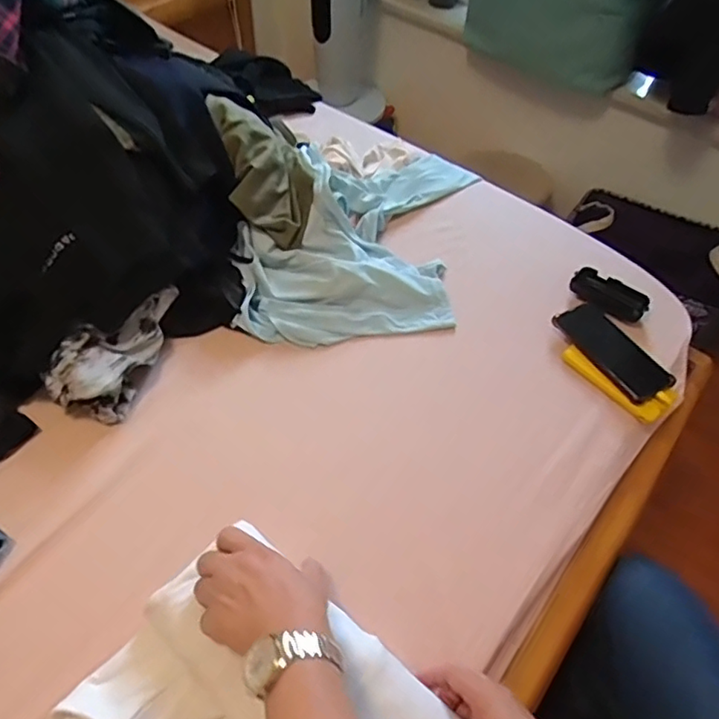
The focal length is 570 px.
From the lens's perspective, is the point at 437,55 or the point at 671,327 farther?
the point at 437,55

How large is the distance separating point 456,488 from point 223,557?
357 millimetres

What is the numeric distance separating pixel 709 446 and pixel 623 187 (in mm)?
699

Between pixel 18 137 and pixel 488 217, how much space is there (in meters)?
0.655

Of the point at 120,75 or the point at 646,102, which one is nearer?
the point at 120,75

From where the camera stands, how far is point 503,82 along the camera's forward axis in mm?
1493

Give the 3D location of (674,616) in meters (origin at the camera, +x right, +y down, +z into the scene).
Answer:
(0.324, 0.265, 0.575)

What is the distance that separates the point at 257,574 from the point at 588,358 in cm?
49.9

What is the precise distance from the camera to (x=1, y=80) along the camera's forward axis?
24.78 inches

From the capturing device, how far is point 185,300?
0.756 m

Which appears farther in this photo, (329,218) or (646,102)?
(646,102)

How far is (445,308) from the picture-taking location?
2.646 ft

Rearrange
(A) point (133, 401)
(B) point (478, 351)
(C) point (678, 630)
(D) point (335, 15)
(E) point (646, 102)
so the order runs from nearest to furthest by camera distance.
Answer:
(C) point (678, 630)
(A) point (133, 401)
(B) point (478, 351)
(E) point (646, 102)
(D) point (335, 15)

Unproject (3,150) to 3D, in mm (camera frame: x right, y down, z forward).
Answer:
(-399, -234, 643)

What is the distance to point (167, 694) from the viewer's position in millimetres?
503

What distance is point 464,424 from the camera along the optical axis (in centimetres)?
74.8

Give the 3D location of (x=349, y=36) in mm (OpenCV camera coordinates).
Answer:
(-28, -857, 1522)

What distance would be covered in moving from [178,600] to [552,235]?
74.2 centimetres

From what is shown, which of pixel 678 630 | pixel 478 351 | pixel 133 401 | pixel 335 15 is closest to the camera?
pixel 678 630

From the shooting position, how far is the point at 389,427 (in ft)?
2.551

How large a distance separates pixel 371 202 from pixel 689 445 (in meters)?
0.881

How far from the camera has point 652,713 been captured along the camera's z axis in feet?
1.883

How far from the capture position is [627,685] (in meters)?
0.593
